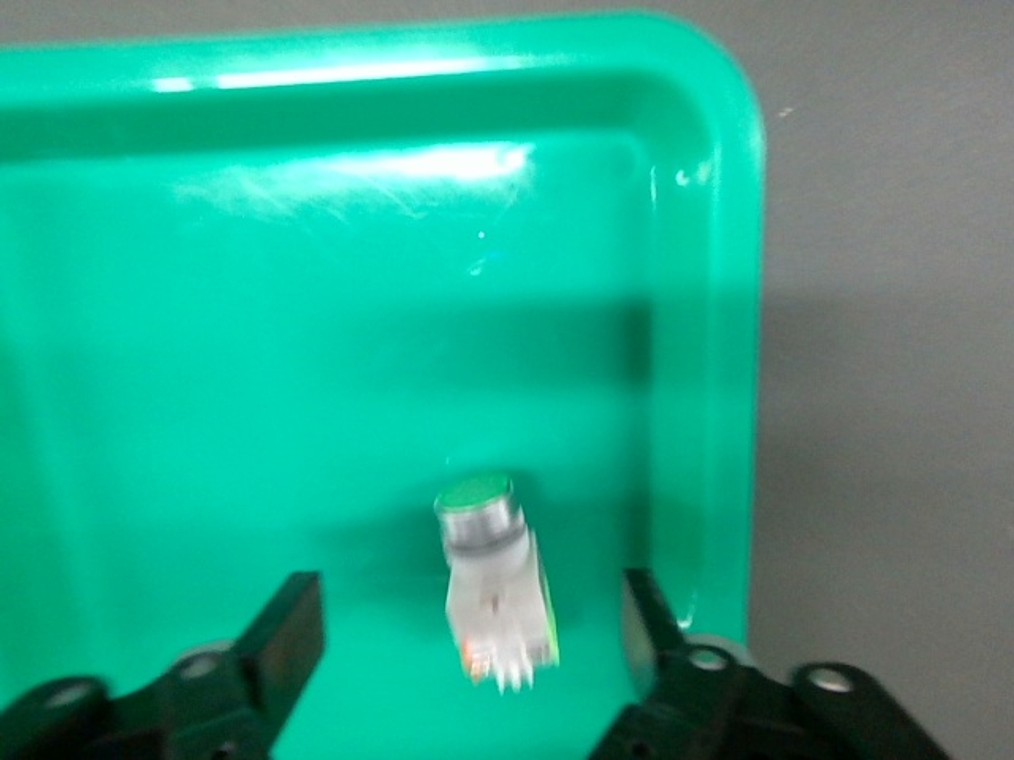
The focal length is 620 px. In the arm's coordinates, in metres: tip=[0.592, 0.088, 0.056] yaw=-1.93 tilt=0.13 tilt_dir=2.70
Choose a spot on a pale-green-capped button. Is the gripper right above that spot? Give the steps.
Pale-green-capped button: at (493, 578)
Where the gripper would land: (479, 569)
Offset right in the image ~ 0.004 m
Offset up in the image ~ -0.003 m
Image right, in the arm's axes = (cos(yaw), sin(yaw)) = (cos(-1.93), sin(-1.93)) = (-0.352, -0.936)
Image up, in the arm's axes = (-sin(yaw), cos(yaw)) = (0.936, -0.352)
Move = offset right * image right + offset up * image up = 0.004 * (-0.352, -0.936) + (-0.003) * (0.936, -0.352) = (-0.004, -0.003) m
Goal = tip + move = (0.592, 0.088) + (-0.004, -0.003) = (0.588, 0.085) m
Length of the move = sqrt((-0.004)**2 + (-0.003)**2) = 0.005 m
Lined up (within 0.02 m)? 0.005 < 0.02, so yes
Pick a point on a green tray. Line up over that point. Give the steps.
Green tray: at (317, 317)
Where the gripper would land: (479, 569)
Offset right in the image ~ -0.053 m
Offset up in the image ~ 0.076 m
Image right, in the arm's axes = (cos(yaw), sin(yaw)) = (cos(-1.93), sin(-1.93)) = (-0.352, -0.936)
Image up, in the arm's axes = (-sin(yaw), cos(yaw)) = (0.936, -0.352)
Move = offset right * image right + offset up * image up = -0.053 * (-0.352, -0.936) + 0.076 * (0.936, -0.352) = (0.090, 0.023) m
Goal = tip + move = (0.592, 0.088) + (0.090, 0.023) = (0.682, 0.111) m
Length of the move = sqrt(0.090**2 + 0.023**2) = 0.093 m
Lined up already (within 0.02 m)? 0.093 >= 0.02, so no
